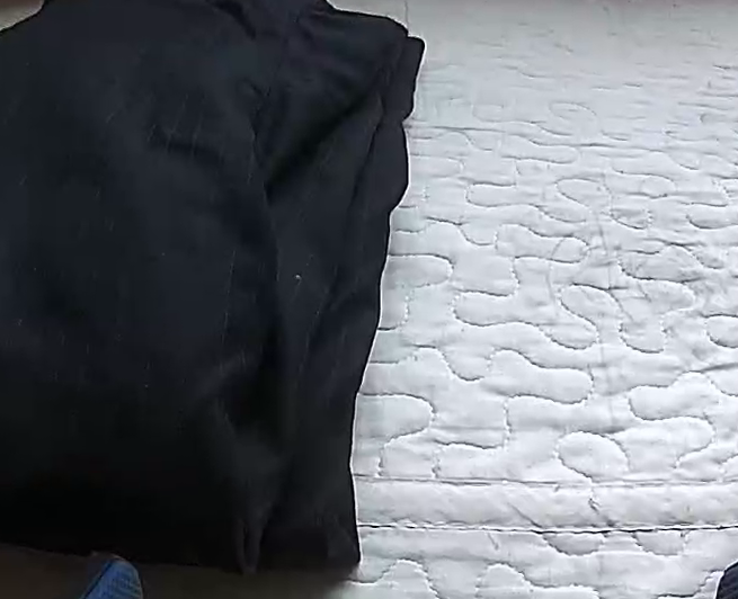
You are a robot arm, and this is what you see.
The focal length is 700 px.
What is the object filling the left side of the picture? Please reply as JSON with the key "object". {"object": "dark garment"}
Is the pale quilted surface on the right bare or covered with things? The pale quilted surface on the right is mostly bare.
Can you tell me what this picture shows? A dark, faintly pinstriped piece of clothing lies folded beside a stretch of white quilted fabric with wavy stitching, with the tip of something blue at the bottom left edge.
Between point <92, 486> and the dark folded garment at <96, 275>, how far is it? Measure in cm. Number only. 5.5
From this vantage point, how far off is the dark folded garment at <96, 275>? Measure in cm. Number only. 17.3
